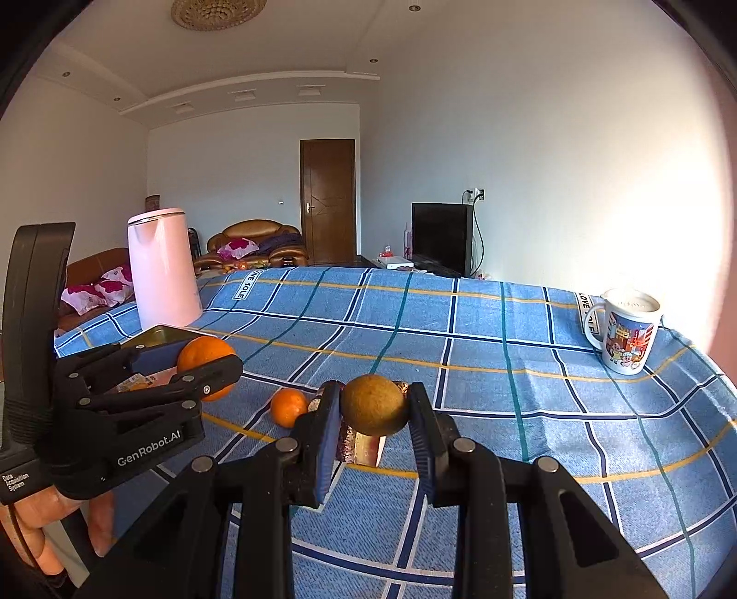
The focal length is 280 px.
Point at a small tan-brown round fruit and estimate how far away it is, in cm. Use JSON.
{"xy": [374, 406], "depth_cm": 10.6}
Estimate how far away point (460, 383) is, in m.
0.289
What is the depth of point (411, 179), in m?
2.501
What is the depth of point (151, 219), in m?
0.349
